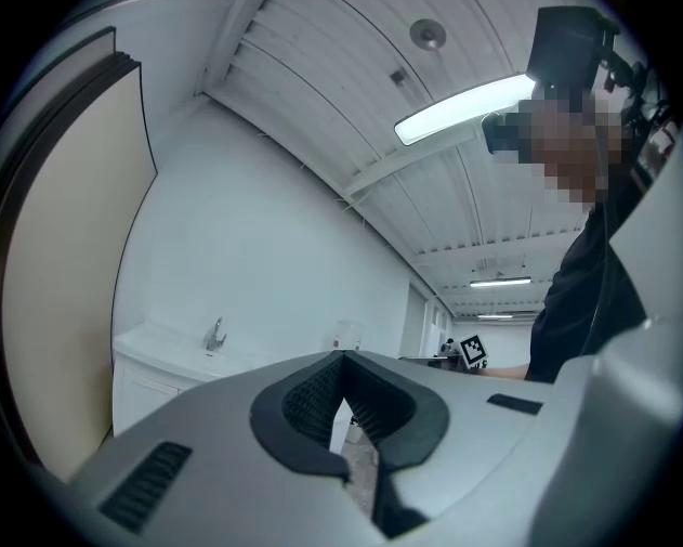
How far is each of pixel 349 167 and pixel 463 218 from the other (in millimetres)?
1697

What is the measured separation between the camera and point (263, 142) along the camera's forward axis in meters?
1.406

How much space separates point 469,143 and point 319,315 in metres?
2.311

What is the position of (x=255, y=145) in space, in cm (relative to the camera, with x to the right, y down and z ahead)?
(-90.3, -135.1, 134.7)

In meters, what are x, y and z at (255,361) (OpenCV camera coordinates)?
(-0.737, 0.757, 1.216)

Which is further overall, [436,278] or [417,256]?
[436,278]

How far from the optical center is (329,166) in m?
1.740

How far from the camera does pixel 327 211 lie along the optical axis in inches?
76.66

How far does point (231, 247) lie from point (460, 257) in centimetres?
324.6

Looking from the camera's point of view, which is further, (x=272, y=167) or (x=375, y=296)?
(x=375, y=296)

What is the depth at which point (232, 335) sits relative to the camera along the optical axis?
1.124 metres

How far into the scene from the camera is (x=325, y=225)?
1.902 metres

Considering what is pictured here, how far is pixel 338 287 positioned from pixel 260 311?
929mm

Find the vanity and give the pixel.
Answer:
(146, 375)

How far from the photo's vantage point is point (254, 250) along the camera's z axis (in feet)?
4.368

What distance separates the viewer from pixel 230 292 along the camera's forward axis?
1.156 meters

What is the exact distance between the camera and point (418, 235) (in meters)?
2.566

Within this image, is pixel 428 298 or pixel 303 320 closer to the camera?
pixel 303 320
